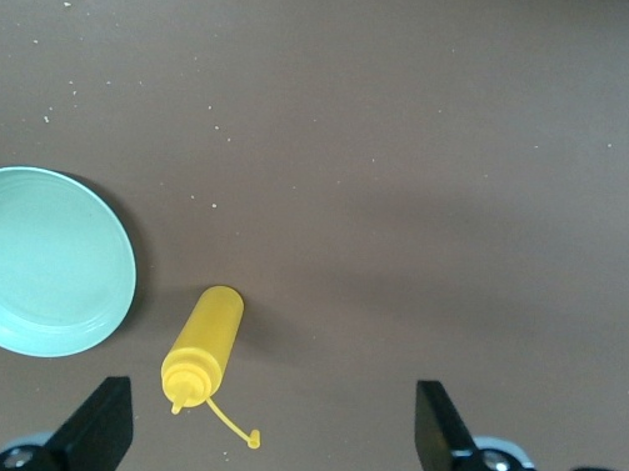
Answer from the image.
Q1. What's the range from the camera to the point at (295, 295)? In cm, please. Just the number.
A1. 50.4

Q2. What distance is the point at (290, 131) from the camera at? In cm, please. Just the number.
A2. 45.4

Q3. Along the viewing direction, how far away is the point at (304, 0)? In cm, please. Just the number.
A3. 41.9

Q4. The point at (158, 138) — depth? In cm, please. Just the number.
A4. 45.6

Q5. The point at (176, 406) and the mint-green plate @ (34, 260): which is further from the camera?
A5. mint-green plate @ (34, 260)

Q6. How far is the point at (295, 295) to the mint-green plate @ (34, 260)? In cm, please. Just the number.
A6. 26.9

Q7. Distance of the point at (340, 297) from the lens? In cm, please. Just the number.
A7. 50.5

